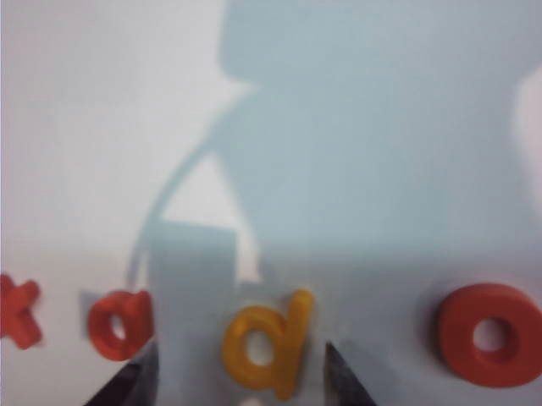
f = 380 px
**Of the two, the spot at (2, 61) and the spot at (240, 17), which one is farther back?**
The spot at (2, 61), by depth.

**Distance from camera to the spot at (405, 375): does it exceed 15 centimetres? True or false?**
false

**Where along the depth axis is the spot at (415, 322), counting from the camera (cm)?**
9.9 centimetres.

